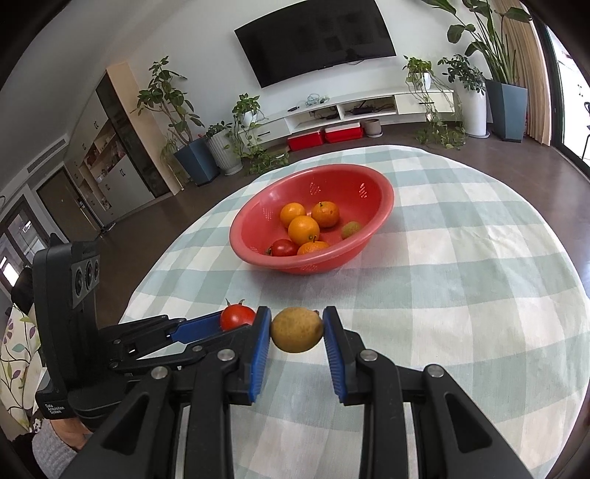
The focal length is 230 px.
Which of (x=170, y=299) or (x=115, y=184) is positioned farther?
(x=115, y=184)

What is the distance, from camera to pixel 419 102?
4.214ft

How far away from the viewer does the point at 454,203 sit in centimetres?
24.2

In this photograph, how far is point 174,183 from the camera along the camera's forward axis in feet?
8.986

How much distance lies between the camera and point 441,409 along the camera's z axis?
0.047m

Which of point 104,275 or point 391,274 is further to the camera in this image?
point 104,275

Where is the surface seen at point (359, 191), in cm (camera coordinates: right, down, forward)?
(8.4, -8.5, 28.3)

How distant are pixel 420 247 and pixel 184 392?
24.0 centimetres

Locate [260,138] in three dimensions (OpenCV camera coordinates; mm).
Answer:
(-340, -1125, 1937)

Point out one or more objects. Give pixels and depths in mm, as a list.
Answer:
- yellow-brown lemon (297, 330): 107 mm
- round table (479, 258): 177 mm

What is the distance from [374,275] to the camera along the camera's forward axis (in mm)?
216

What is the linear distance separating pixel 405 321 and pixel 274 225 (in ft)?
0.713

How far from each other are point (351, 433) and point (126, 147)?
377.1 centimetres

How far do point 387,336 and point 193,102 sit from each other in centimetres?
285.2

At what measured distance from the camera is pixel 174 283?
324 millimetres

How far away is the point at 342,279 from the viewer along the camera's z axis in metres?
0.226

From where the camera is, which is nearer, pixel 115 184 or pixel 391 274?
pixel 391 274

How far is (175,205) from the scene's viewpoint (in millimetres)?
2412
